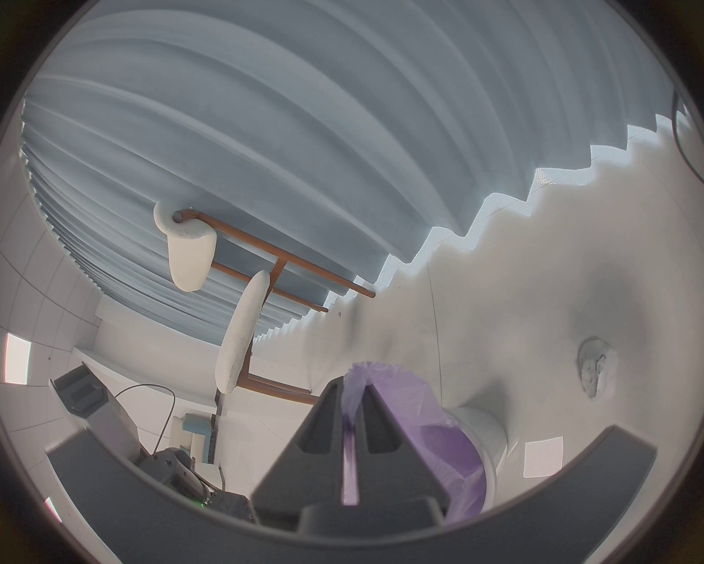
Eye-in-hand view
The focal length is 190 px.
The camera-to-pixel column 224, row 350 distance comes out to 0.41 meters.
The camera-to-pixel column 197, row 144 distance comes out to 0.36 meters.
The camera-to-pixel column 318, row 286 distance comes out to 0.97 meters.
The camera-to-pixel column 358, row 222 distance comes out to 0.52 meters.
